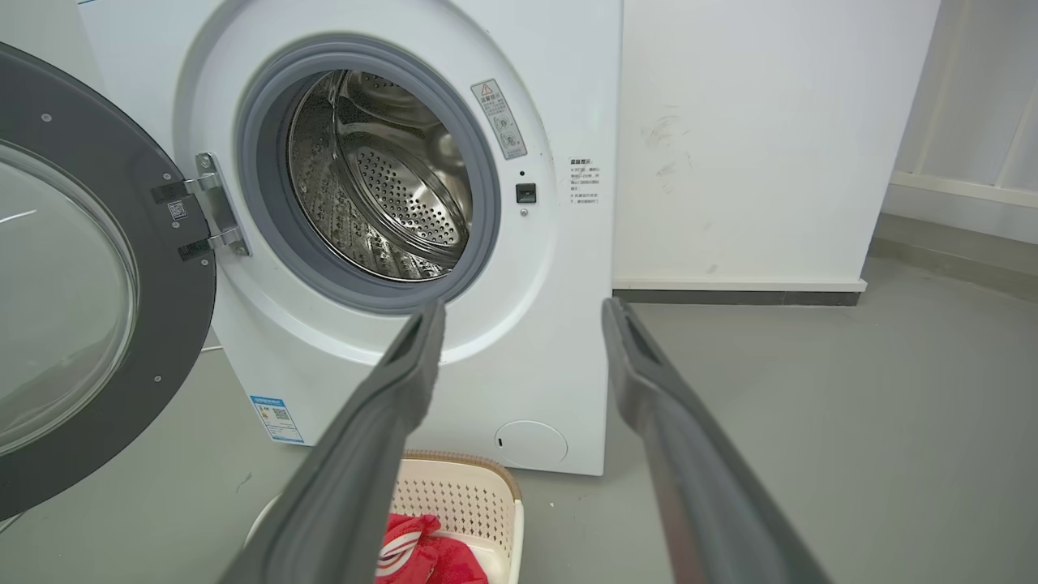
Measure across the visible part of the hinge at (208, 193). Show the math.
Real size: about 11.8 cm
Endpoints: (195, 159), (228, 247)
Apparent size = sqrt((228 - 195)^2 + (247 - 159)^2) = 94 px
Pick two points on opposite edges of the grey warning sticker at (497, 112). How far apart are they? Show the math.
Real size: about 8.1 cm
Endpoints: (482, 82), (518, 155)
Apparent size = sqrt((518 - 482)^2 + (155 - 82)^2) = 81 px
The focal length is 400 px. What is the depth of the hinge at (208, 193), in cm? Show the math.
Distance from the camera = focal length * real size / apparent size = 400 * 11.8 / 94 = 50.2 cm
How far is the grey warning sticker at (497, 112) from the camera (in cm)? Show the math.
Distance from the camera = focal length * real size / apparent size = 400 * 8.1 / 81 = 40.0 cm
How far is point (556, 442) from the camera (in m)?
0.62
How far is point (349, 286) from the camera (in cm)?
58.8
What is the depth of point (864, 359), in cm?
85.8
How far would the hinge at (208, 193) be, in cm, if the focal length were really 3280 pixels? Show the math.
Distance from the camera = focal length * real size / apparent size = 3280 * 11.8 / 94 = 411.7 cm
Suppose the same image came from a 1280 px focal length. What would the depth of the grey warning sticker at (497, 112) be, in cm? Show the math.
Distance from the camera = focal length * real size / apparent size = 1280 * 8.1 / 81 = 128.0 cm
